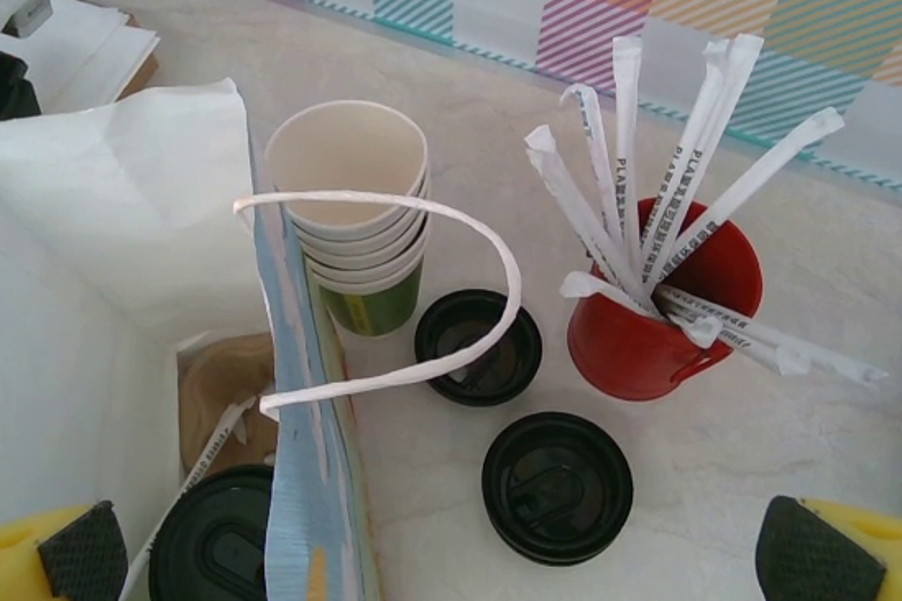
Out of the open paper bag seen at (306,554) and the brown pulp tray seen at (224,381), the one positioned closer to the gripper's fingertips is the open paper bag.
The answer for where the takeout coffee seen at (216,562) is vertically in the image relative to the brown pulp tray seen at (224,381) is down.
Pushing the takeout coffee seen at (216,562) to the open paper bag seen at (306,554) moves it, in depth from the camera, closer
